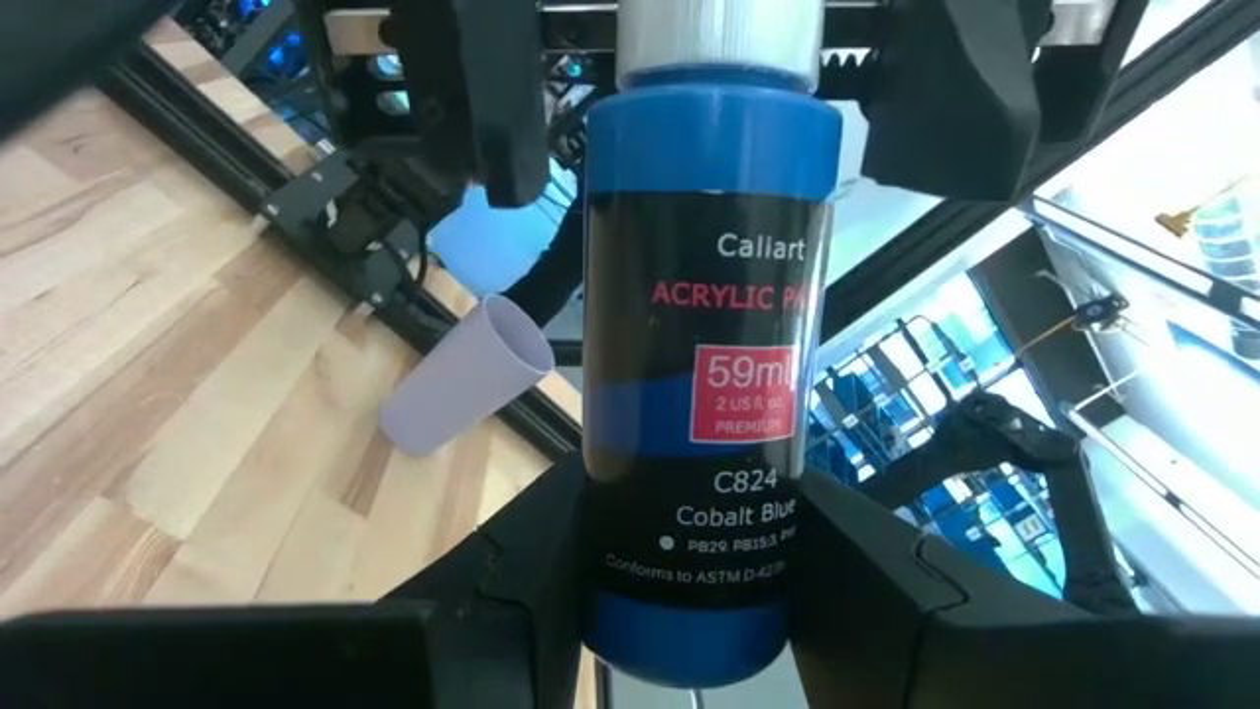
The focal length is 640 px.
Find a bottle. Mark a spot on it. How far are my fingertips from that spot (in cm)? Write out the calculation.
Where the fingertips would meet: pixel (693, 472), depth ≈ 11.0 cm
Bottle: pixel (715, 136), depth ≈ 7.4 cm
Ahead = object depth - fingertip depth = 7.4 - 11.0 = -3.6 cm
Right of the fingertips ≈ -0.1 cm
Down from the fingertips ≈ -4.5 cm
Total distance = sqrt(ahead^2 + right^2 + down^2) = sqrt((-3.6)^2 + (-0.1)^2 + (-4.5)^2) = 5.8 cm
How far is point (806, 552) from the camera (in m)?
0.086
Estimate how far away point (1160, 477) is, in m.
4.104
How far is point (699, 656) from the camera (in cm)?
8.4
